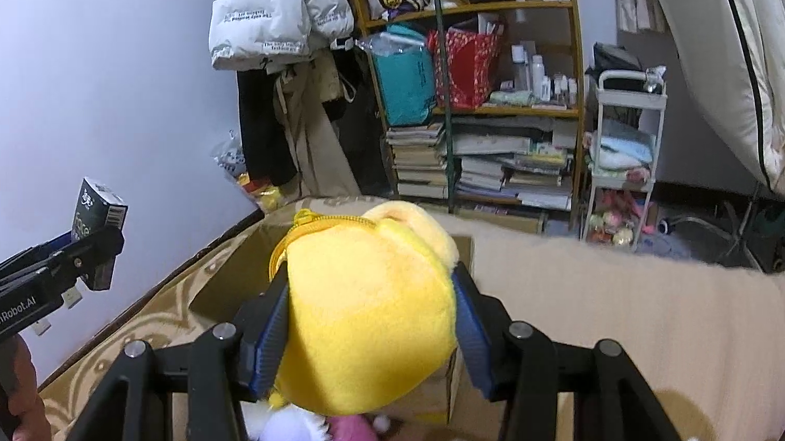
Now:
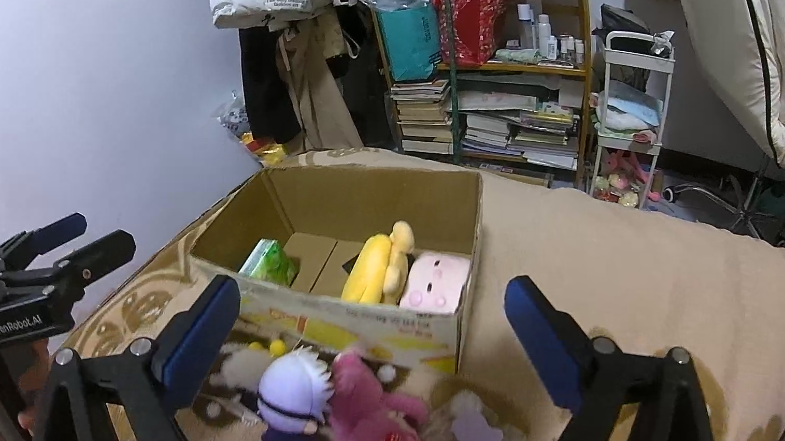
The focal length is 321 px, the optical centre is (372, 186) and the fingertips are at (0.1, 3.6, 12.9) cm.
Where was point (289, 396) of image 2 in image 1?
out of view
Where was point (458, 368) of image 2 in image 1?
[449, 419]
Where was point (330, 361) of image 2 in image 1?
[327, 415]
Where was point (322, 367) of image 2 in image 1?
[320, 421]
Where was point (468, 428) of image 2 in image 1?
out of view
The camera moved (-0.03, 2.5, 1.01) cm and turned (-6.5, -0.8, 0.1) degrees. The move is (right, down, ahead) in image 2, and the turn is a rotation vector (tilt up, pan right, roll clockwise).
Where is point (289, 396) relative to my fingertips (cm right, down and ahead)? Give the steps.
Same point in image 1: out of view, so can't triangulate
Depth ≈ 18.6 cm
Right of the camera ≈ -5.9 cm
Down from the camera ≈ 14.9 cm
Offset = (right, down, depth) − fingertips = (-5.9, 14.9, 18.6) − (0.1, 3.6, 12.9) = (-6.0, 11.3, 5.7) cm
Between the fingers? no
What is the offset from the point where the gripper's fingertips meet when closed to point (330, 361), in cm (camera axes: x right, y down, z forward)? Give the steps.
Same point in image 1: (327, 415)
Lens distortion: too large to triangulate
Depth ≈ 26.7 cm
Right of the camera ≈ -4.0 cm
Down from the camera ≈ 16.4 cm
Offset = (right, down, depth) − fingertips = (-4.0, 16.4, 26.7) − (0.1, 3.6, 12.9) = (-4.1, 12.8, 13.8) cm
Between the fingers? no
